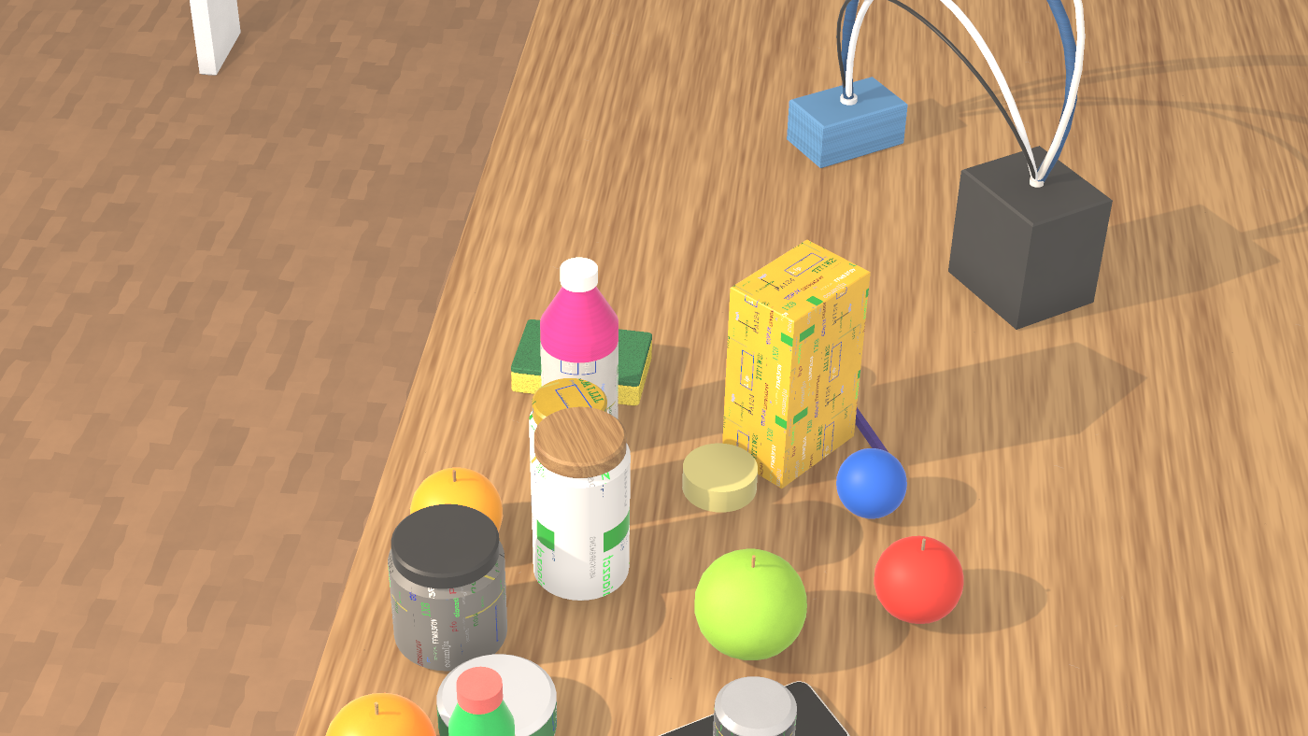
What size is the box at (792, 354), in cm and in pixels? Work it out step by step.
Actual size: about 20.2 cm
Opposite edges: (779, 486), (804, 242)
Size in pixels = sqrt((804 - 779)^2 + (486 - 242)^2) = 245 px
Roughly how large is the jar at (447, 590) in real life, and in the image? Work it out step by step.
Actual size: about 12.1 cm
Opposite edges: (444, 504), (450, 669)
Size in pixels = sqrt((450 - 444)^2 + (669 - 504)^2) = 165 px
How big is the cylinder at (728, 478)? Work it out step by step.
Actual size: about 6.0 cm
Opposite edges: (683, 478), (757, 478)
Size in pixels = 757 - 683 = 74 px
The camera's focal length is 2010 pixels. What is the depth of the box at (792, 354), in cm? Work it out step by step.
Distance from the camera = focal length * actual size / size in pixels = 2010 * 20.2 / 245 = 165.7 cm
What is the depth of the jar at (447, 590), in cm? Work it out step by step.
Distance from the camera = focal length * actual size / size in pixels = 2010 * 12.1 / 165 = 147.4 cm
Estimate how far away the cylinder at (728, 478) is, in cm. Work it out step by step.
Distance from the camera = focal length * actual size / size in pixels = 2010 * 6.0 / 74 = 163.0 cm
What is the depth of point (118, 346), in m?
3.08
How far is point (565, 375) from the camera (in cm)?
162.9
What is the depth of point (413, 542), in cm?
145.6
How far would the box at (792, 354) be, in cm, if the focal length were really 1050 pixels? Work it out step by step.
Distance from the camera = focal length * actual size / size in pixels = 1050 * 20.2 / 245 = 86.6 cm
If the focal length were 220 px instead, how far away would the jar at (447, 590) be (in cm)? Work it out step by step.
Distance from the camera = focal length * actual size / size in pixels = 220 * 12.1 / 165 = 16.1 cm
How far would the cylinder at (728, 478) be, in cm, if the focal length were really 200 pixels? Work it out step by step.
Distance from the camera = focal length * actual size / size in pixels = 200 * 6.0 / 74 = 16.2 cm
